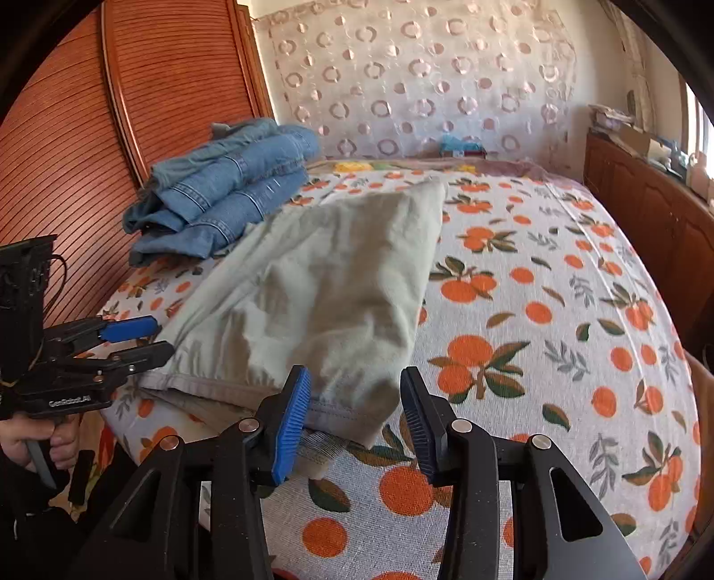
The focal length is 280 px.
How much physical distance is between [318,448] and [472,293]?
5.76 inches

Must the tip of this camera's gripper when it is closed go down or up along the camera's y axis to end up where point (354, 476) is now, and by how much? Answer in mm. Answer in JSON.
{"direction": "down", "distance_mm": 46}

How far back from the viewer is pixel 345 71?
147.6 cm

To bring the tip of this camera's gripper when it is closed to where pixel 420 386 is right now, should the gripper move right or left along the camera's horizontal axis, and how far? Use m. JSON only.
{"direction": "right", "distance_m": 0.023}

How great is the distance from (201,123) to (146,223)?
2.783ft

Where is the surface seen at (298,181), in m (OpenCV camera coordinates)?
(-0.092, -0.200, 0.416)

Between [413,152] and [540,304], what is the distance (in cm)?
201.6

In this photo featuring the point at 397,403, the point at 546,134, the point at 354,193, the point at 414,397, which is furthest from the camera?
the point at 546,134

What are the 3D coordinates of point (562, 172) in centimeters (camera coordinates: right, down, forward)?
(153.5, -97.0, 143.2)

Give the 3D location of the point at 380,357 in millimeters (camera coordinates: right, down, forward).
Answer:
(13, 27, 138)

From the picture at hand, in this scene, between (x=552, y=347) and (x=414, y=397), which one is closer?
(x=414, y=397)

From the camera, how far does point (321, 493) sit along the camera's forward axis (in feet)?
0.356

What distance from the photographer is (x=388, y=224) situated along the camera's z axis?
0.716 ft

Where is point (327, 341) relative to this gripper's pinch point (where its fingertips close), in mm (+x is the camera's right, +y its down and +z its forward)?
(-16, -15, 23)

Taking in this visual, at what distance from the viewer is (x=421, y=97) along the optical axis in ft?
4.912

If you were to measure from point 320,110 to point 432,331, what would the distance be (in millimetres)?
2216

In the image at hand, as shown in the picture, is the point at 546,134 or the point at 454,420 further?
the point at 546,134

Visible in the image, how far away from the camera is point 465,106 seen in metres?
1.447

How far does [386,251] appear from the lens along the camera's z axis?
0.192 metres

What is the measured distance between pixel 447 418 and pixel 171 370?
0.185 meters

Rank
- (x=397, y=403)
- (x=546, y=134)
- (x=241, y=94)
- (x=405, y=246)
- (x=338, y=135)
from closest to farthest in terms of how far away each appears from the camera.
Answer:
(x=397, y=403)
(x=405, y=246)
(x=241, y=94)
(x=546, y=134)
(x=338, y=135)

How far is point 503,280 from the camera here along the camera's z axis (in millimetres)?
192

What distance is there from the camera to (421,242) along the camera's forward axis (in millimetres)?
201

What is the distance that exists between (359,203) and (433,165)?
1.072 m

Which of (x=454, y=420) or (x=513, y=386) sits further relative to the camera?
(x=513, y=386)

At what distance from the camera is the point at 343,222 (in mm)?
263

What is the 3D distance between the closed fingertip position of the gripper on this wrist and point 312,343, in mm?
41
